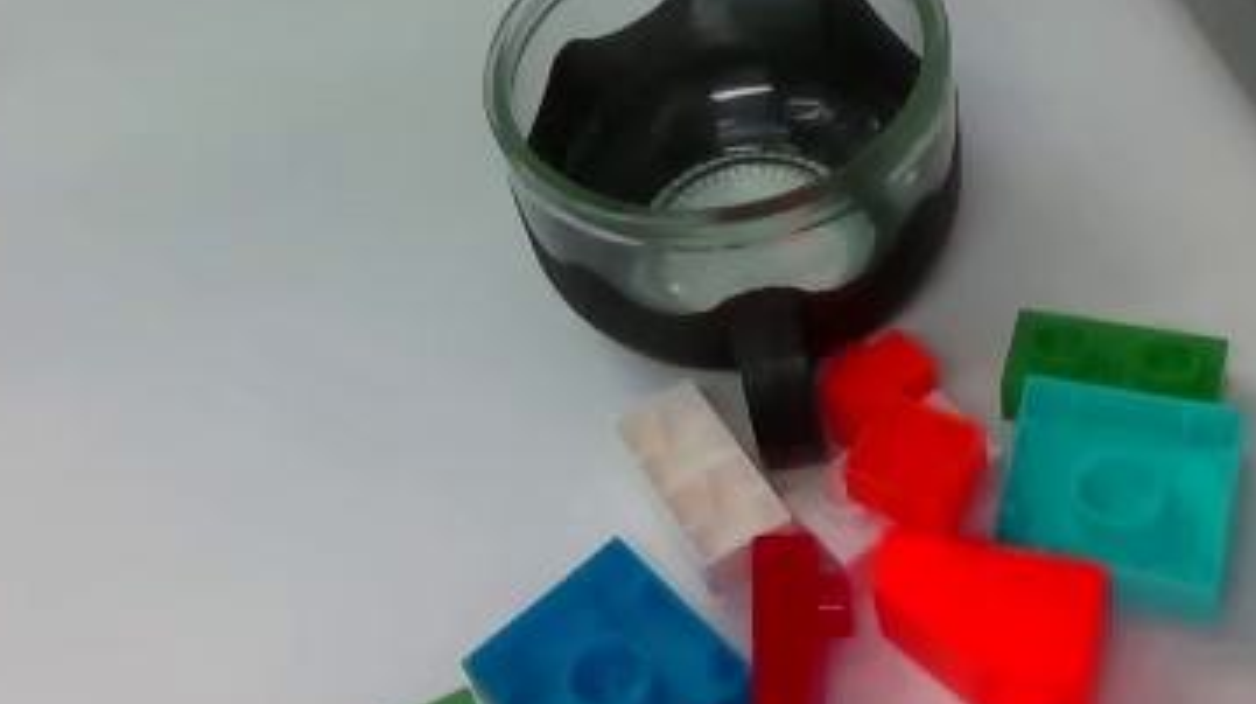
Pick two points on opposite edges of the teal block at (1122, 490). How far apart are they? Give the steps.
Real size ≈ 2.9 cm
Edge pixels: (1109, 570), (1139, 390)
Apparent size = sqrt((1139 - 1109)^2 + (570 - 390)^2) = 182 px
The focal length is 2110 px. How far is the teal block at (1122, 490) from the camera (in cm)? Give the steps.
Depth = focal length * real size / apparent size = 2110 * 2.9 / 182 = 33.6 cm
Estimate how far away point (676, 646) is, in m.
0.319
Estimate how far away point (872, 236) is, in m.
0.333
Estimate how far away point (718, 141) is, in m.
0.389
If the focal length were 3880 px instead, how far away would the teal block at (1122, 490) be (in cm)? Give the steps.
Depth = focal length * real size / apparent size = 3880 * 2.9 / 182 = 61.8 cm
